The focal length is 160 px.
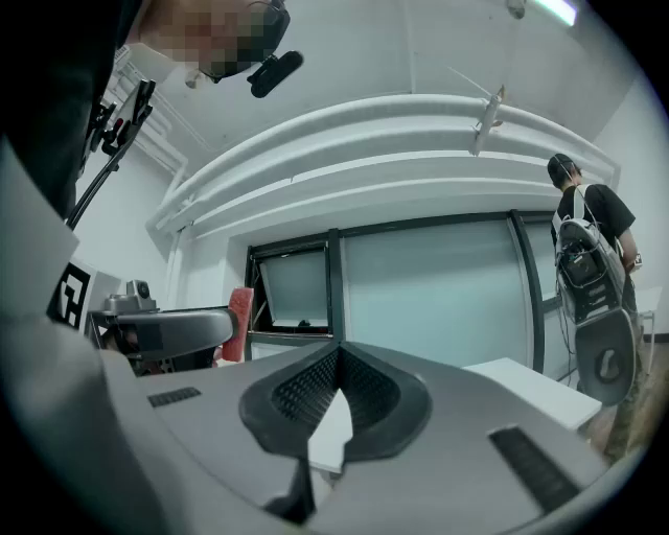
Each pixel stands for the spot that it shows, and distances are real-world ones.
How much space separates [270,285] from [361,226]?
0.98 metres

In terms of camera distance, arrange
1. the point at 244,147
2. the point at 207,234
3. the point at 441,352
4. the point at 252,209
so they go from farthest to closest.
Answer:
the point at 207,234 > the point at 252,209 > the point at 441,352 > the point at 244,147

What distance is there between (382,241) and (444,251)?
465mm

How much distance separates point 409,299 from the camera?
3.334ft

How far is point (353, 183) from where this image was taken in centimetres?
93.2

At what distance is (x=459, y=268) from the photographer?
951mm

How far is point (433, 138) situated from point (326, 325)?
1429 mm

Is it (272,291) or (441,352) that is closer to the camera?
(441,352)

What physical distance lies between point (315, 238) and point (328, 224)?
17.8 cm

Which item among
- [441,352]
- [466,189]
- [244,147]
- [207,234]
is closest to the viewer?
[244,147]

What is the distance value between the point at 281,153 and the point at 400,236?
95.3cm

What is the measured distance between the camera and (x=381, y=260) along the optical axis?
112.2 cm

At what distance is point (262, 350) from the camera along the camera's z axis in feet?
3.90

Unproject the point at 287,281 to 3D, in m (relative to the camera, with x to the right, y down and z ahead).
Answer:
(-0.432, 0.115, 1.370)

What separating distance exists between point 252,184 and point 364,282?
39.18 inches

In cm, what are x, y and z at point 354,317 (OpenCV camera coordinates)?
(13.1, 34.5, 109.4)

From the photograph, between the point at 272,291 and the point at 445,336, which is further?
the point at 272,291

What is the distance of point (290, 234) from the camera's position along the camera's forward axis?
1.22 m

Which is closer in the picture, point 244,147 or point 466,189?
point 244,147

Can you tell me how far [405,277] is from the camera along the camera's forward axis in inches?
41.46

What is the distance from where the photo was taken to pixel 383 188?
903 millimetres

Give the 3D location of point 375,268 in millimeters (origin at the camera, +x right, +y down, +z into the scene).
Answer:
(284, -5, 1123)

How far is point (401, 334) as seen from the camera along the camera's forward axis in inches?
38.71
